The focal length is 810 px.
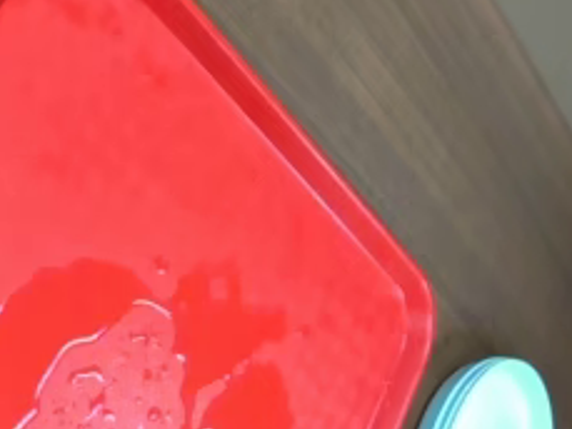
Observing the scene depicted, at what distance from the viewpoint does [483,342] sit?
2.272 ft

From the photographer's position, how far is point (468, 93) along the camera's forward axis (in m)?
0.657

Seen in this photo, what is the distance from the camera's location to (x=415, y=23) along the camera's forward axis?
60.2 cm

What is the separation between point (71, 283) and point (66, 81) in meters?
0.100

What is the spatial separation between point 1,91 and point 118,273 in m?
0.113

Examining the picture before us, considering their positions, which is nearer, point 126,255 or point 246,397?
point 126,255

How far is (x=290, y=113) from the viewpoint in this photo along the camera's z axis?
1.673 ft

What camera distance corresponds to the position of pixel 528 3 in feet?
2.199

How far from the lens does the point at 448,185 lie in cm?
64.2

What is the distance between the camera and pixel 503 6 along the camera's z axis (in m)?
0.681

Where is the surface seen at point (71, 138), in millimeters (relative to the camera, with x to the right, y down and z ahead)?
(-106, -38, 391)

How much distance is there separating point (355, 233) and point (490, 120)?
198mm

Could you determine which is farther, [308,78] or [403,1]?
[403,1]

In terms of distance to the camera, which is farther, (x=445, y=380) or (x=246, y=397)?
(x=445, y=380)

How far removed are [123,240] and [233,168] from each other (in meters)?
0.086

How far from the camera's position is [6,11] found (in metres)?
0.360

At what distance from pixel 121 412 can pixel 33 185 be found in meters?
0.131

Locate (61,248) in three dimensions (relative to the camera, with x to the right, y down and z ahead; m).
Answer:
(-0.111, 0.017, 0.391)

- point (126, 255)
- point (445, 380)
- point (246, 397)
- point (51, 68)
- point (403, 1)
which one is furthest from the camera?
point (445, 380)

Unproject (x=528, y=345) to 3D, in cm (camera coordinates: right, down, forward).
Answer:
(20.6, 11.3, 74.5)

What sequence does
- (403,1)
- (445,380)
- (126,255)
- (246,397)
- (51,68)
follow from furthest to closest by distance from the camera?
(445,380) → (403,1) → (246,397) → (126,255) → (51,68)

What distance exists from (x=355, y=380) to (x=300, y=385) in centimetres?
5.5

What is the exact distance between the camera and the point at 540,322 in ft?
2.501
